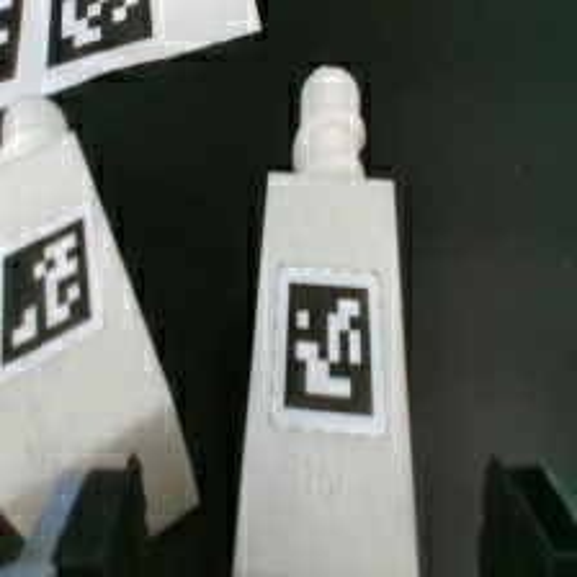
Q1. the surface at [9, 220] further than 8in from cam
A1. No

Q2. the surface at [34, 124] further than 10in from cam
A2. No

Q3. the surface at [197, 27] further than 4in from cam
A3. Yes

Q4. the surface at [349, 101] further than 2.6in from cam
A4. Yes

